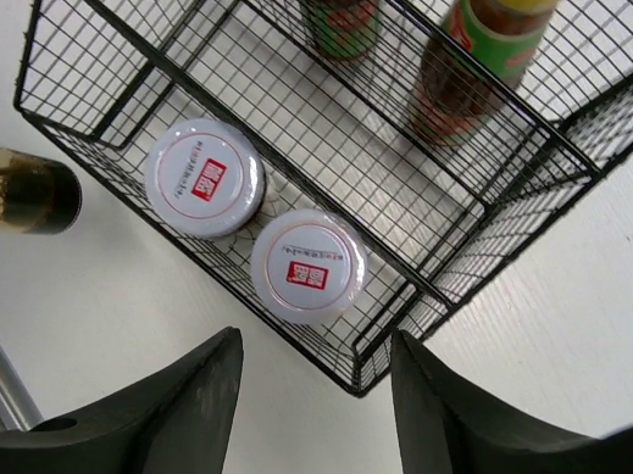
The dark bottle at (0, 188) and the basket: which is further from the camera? basket
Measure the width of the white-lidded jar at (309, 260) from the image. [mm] 60
